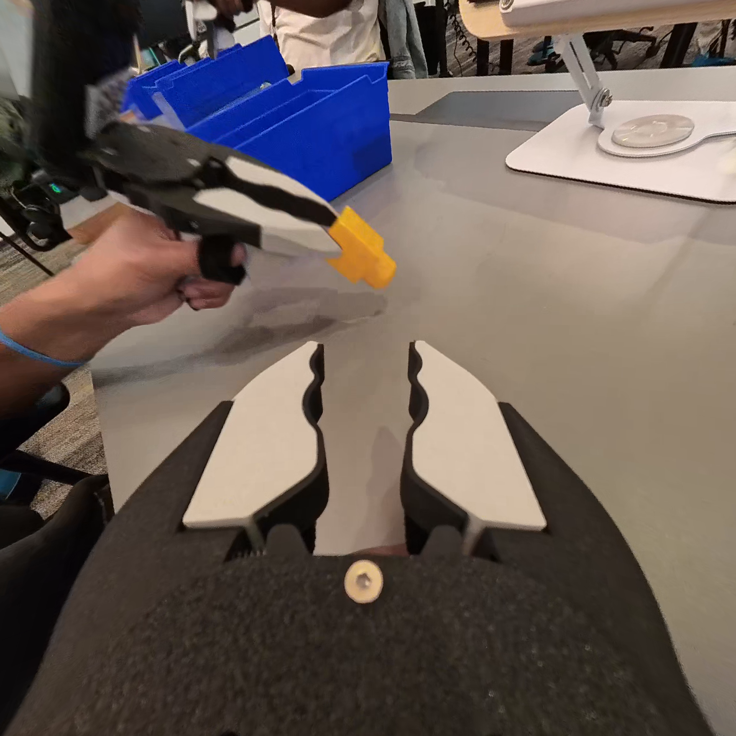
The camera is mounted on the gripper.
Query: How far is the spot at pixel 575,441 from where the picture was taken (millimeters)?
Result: 169 millimetres
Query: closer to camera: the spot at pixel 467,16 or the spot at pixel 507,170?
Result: The spot at pixel 467,16
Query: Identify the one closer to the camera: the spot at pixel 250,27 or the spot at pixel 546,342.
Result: The spot at pixel 546,342
